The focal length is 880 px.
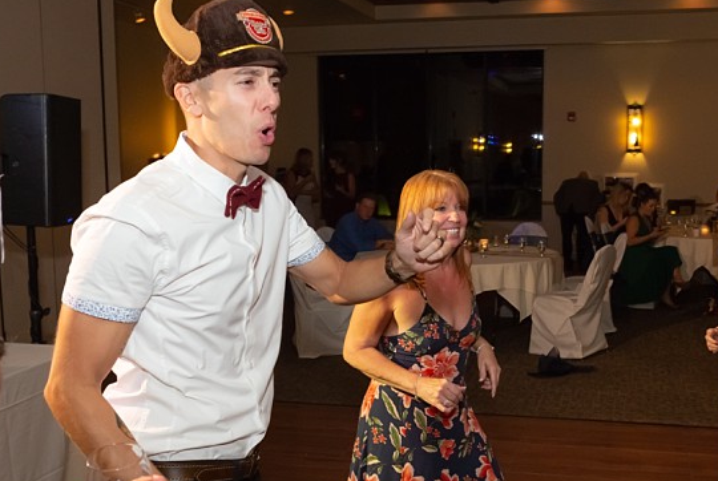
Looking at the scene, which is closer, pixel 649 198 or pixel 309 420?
pixel 309 420

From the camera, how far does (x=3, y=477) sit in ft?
11.3

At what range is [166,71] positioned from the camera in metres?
1.83

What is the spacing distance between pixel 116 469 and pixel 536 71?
44.0 ft

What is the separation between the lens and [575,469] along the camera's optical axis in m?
4.46

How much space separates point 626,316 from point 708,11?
606 cm

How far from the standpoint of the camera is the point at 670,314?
352 inches

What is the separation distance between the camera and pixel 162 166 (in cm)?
174

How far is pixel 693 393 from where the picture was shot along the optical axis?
5816 millimetres

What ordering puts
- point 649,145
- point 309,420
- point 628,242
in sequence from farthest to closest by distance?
point 649,145 > point 628,242 > point 309,420

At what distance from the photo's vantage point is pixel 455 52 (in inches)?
557

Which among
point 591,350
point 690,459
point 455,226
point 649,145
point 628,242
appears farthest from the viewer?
point 649,145

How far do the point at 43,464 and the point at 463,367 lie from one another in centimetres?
195

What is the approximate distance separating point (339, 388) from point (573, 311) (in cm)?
202

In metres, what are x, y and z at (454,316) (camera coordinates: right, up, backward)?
(0.30, -0.24, -2.75)

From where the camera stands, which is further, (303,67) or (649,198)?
(303,67)

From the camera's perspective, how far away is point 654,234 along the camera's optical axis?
893 centimetres

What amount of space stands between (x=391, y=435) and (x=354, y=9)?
10804 mm

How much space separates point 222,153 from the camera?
5.78ft

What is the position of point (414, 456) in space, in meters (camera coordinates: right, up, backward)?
(0.17, -0.66, -2.64)

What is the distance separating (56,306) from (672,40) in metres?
9.79

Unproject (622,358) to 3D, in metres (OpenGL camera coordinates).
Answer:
(2.15, -0.96, -6.96)
